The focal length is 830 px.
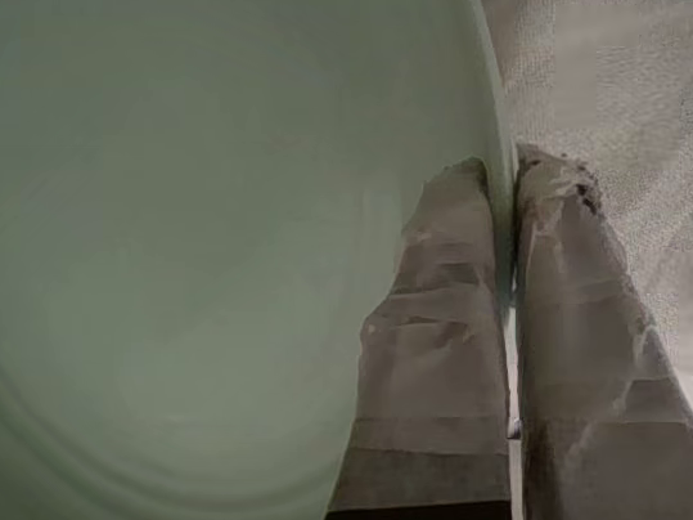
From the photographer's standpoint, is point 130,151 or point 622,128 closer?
point 622,128

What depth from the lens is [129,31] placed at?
0.620 feet

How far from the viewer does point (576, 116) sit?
16.7 cm

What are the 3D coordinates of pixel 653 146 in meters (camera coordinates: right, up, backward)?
(0.063, 0.023, -0.162)

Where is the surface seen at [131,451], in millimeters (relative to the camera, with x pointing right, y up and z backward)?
(-53, -48, -218)

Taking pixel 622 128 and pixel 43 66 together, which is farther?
pixel 43 66

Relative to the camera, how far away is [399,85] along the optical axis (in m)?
0.16

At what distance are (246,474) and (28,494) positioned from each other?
57 mm

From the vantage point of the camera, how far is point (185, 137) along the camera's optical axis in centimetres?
19.2

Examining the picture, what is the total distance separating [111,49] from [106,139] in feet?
0.07

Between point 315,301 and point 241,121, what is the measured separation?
0.142ft

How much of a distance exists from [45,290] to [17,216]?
0.065 ft

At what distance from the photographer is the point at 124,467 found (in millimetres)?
218

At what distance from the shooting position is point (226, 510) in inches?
8.11

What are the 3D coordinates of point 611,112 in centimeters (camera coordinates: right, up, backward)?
(5.4, 3.0, -16.3)

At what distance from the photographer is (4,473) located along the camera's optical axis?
22.1 centimetres

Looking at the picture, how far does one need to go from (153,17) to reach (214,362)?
0.270 feet

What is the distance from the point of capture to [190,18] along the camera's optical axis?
0.593 feet

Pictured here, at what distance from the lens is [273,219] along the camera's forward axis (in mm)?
189

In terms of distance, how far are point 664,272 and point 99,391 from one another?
0.14m
